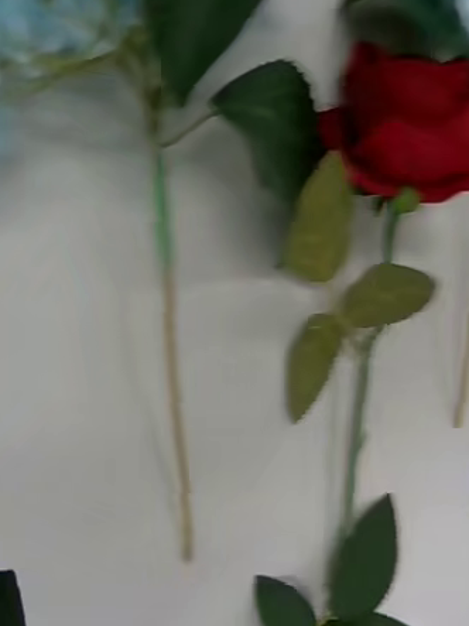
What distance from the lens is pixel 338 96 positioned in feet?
0.890

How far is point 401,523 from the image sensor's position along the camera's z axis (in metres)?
0.346

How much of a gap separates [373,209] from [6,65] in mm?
183

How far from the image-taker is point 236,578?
297mm

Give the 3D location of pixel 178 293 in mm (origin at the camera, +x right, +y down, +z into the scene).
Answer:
(-25, -9, 255)

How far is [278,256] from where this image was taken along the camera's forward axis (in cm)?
27.3

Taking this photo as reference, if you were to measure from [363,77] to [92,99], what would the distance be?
114 mm

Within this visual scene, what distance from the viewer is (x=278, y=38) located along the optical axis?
0.830ft

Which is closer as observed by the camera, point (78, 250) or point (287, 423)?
point (78, 250)

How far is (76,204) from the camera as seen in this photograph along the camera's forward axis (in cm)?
22.9

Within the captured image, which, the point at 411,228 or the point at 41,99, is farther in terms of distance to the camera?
the point at 411,228

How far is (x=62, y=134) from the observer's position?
222 millimetres

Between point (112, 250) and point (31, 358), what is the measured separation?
2.17 inches

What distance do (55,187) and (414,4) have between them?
17.6cm

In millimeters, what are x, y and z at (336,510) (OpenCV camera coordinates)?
(60, 116, 320)

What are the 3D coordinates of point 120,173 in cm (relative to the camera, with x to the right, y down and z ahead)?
(-4.7, -5.8, 23.5)

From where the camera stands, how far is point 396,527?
32.9 cm

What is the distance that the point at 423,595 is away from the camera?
0.368 metres

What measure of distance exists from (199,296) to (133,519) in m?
0.110

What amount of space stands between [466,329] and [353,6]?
0.198 meters

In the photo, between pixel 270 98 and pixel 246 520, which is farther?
pixel 246 520
